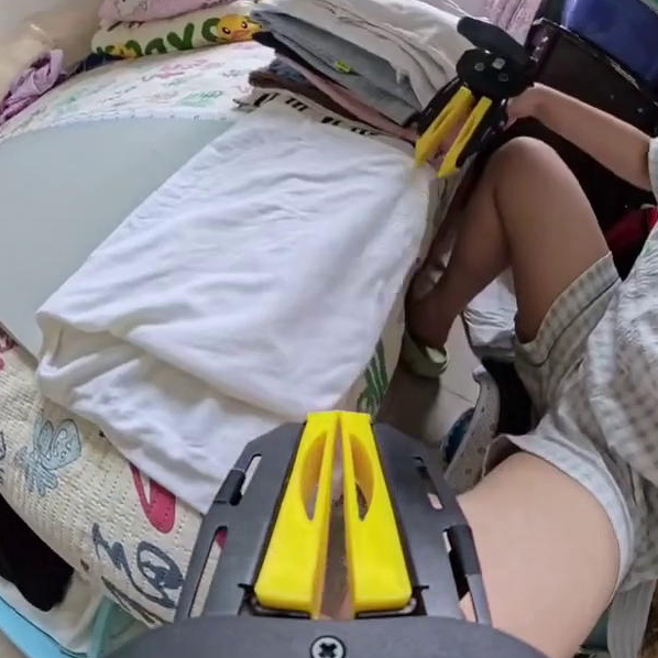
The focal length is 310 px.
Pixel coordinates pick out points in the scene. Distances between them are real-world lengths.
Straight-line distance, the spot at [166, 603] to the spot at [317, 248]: 35.7 cm.
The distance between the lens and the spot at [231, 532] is 6.3 cm.
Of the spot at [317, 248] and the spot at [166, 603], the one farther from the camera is the spot at [317, 248].
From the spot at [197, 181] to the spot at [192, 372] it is 27.4 cm.
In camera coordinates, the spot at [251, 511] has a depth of 7.0 cm.
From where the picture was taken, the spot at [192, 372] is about 24.2 cm away.
